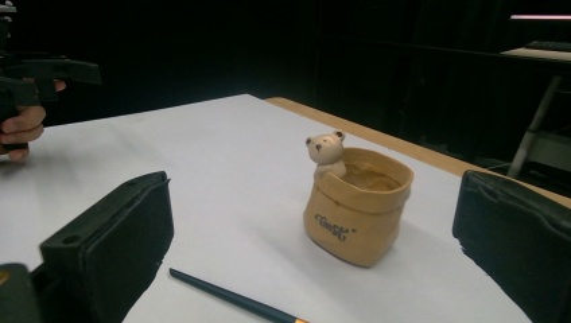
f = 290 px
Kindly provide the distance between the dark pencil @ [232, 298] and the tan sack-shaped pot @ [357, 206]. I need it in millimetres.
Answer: 113 mm
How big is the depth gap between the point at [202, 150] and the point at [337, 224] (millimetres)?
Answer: 204 mm
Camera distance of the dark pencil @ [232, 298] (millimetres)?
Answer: 210 mm
